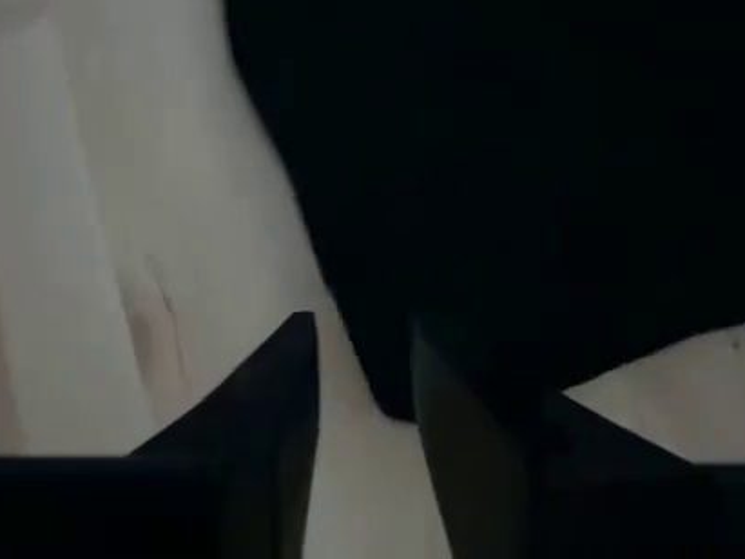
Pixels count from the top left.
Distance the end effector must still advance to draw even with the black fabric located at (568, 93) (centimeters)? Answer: 9.2
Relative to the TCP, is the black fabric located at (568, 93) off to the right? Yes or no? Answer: Yes.
